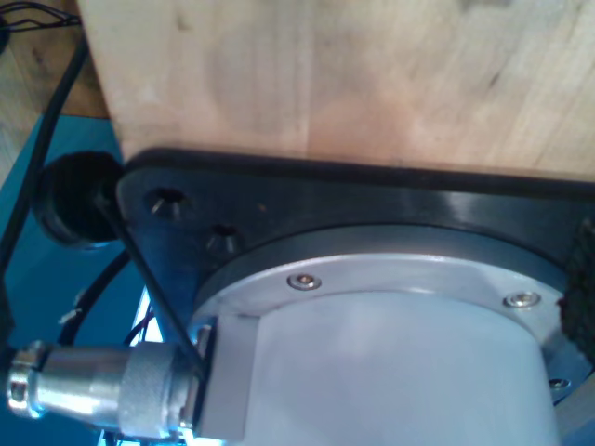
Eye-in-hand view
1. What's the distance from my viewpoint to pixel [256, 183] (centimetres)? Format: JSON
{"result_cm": 12.9}
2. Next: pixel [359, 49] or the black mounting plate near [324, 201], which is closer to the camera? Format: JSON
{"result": "pixel [359, 49]"}
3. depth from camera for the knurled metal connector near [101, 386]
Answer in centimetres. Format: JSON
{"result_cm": 14.7}
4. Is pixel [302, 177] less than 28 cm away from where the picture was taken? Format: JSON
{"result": true}
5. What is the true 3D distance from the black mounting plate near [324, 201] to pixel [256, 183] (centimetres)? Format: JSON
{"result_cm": 1.7}
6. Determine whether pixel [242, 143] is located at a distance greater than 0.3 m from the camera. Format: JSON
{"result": false}
